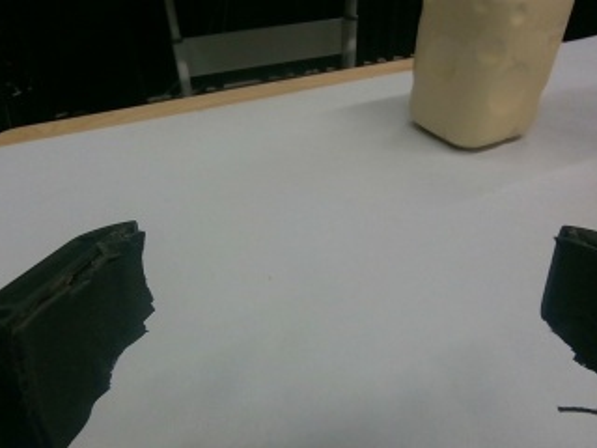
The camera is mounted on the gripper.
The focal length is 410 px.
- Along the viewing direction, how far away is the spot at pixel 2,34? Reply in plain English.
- Somewhere near 56.0 inches.
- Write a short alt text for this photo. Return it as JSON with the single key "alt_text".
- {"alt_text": "Two dark, ragged-edged gripper fingers spread apart over a white tabletop, with a pale yellowish container near the far edge."}
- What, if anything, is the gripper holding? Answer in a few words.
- Nothing, it's empty
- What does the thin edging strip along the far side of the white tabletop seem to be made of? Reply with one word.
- Wood
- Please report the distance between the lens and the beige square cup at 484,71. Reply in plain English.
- It's 10.9 inches away.
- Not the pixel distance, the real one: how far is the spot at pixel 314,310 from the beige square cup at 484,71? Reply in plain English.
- About 8.1 inches apart.
